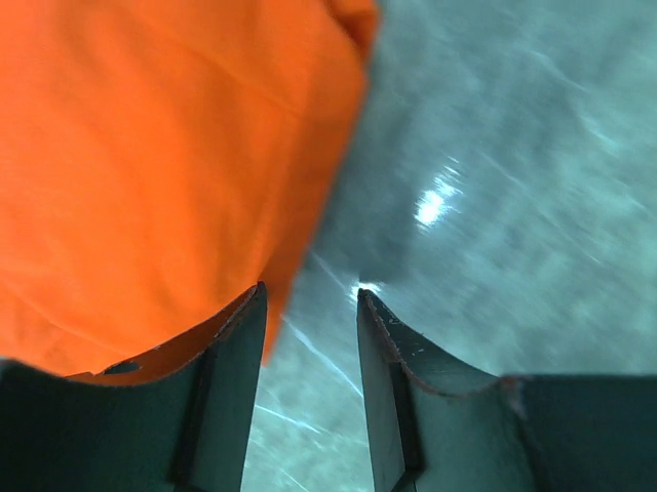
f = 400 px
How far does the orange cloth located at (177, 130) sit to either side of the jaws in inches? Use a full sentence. Compared with the fingertips, the orange cloth sits off to the side by 1.8 inches to the left.
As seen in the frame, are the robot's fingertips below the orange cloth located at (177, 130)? Yes.
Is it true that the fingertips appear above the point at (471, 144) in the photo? No.
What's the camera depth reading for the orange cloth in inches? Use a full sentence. The camera is separated from the orange cloth by 5.4 inches.
